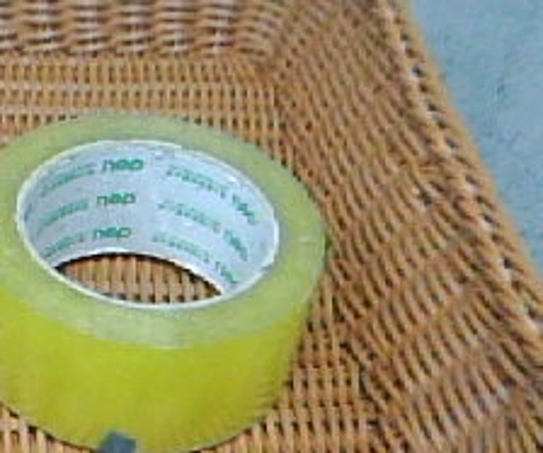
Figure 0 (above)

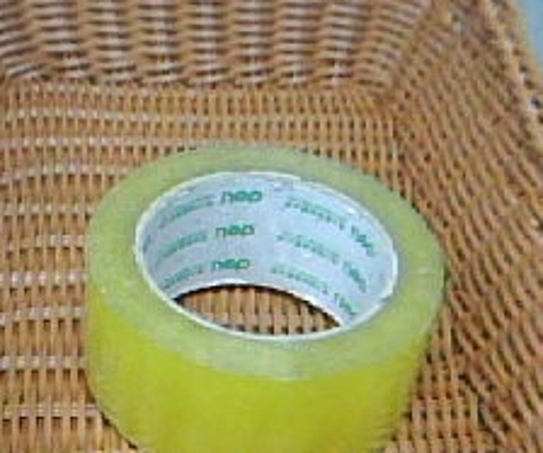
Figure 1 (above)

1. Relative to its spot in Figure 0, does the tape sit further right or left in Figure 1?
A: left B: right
B
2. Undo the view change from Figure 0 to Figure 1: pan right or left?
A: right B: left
A
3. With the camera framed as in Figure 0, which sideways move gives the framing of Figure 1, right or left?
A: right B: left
B
